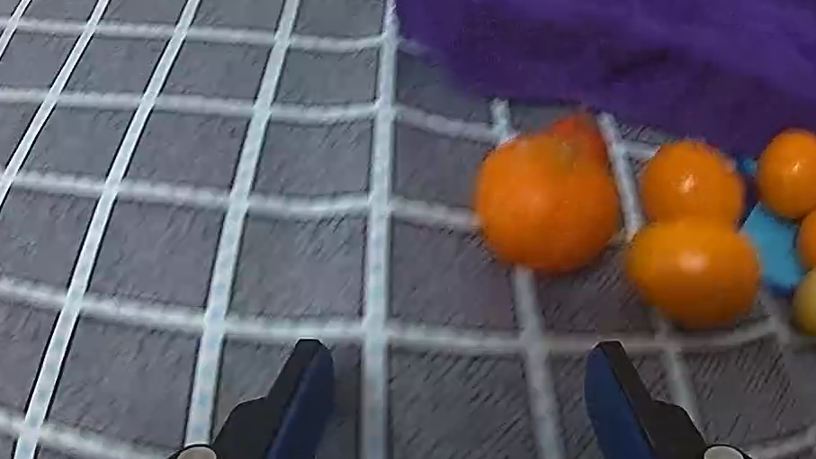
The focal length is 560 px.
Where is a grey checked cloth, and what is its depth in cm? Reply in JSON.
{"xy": [155, 168], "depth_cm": 15.4}
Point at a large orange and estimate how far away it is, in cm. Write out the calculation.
Position in the image: (545, 201)
Edges: (474, 203), (617, 203)
Span in pixels = 617 - 474 = 143 px
Actual span ≈ 4.0 cm
Distance = focal length × actual span / span in pixels = 560 × 4.0 / 143 = 15.7 cm
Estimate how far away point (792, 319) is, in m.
0.164
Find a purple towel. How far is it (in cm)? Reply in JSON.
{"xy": [715, 58], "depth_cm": 18.8}
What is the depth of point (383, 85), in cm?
19.2
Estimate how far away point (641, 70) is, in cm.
19.3
